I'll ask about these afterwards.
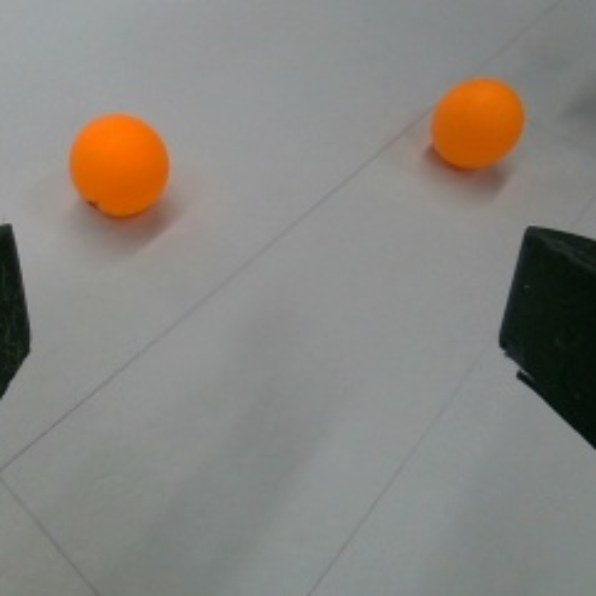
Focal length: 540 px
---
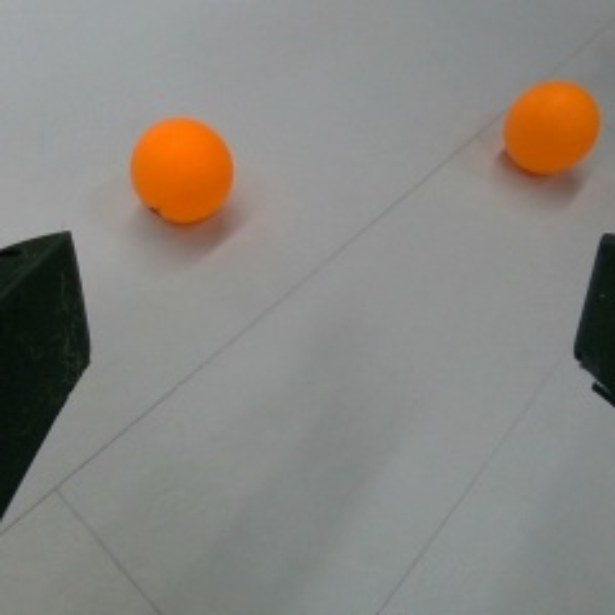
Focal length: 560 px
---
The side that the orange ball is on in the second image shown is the left.
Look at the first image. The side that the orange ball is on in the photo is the left.
